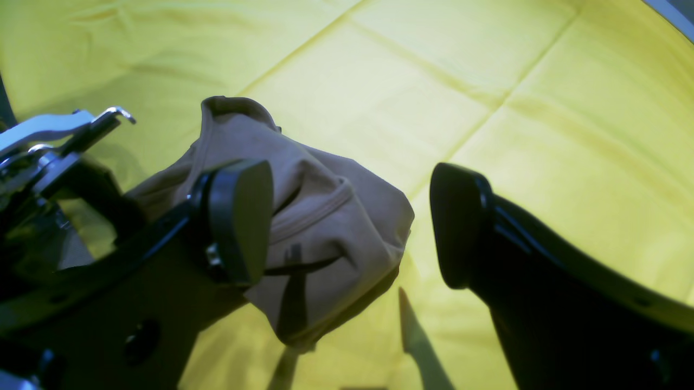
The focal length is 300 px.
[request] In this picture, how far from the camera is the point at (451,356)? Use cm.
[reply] 23.9 cm.
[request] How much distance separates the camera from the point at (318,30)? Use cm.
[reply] 39.6 cm.
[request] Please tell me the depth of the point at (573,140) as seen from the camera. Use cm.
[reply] 32.8 cm.
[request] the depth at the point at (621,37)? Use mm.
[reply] 402 mm.
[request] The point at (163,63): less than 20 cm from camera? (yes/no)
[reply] No.
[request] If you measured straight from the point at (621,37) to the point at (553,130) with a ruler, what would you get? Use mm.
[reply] 216 mm.
